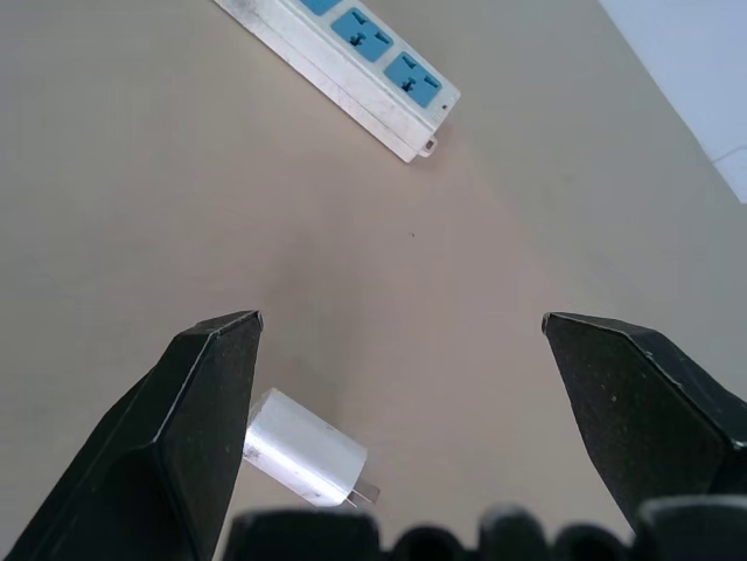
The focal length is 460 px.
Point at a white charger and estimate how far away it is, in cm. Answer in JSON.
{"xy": [305, 449], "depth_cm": 17.0}
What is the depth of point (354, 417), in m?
0.21
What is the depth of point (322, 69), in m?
0.25
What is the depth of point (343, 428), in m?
0.20
